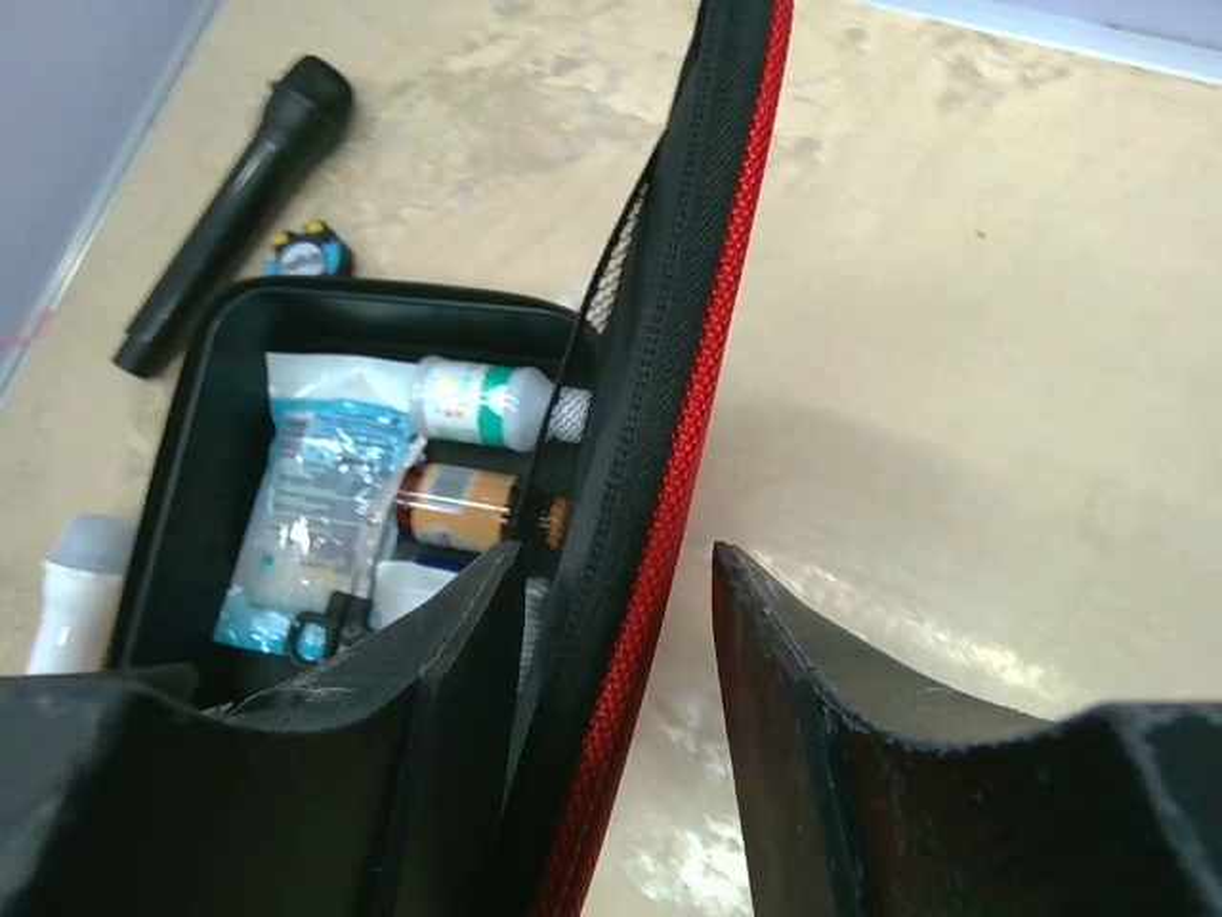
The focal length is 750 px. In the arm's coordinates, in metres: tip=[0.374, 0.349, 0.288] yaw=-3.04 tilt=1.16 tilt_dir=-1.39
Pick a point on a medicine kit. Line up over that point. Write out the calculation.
Medicine kit: pixel (298, 635)
Spot straight below the gripper: (619, 560)
Offset right in the picture: about -0.228 m
Offset up in the picture: about 0.001 m
Picture right, in the arm's axes = (cos(yaw), sin(yaw)) = (cos(-3.04), sin(-3.04)) = (-0.995, -0.101)
Picture up, in the arm's axes = (-sin(yaw), cos(yaw)) = (0.101, -0.995)
Move = offset right * picture right + offset up * picture up = -0.228 * (-0.995, -0.101) + 0.001 * (0.101, -0.995) = (0.227, 0.022) m
Goal = tip + move = (0.374, 0.349) + (0.227, 0.022) = (0.601, 0.371) m
Length of the move = sqrt(0.227^2 + 0.022^2) = 0.228 m
Lined up before moving (within 0.02 m)? 0.228 >= 0.02, so no
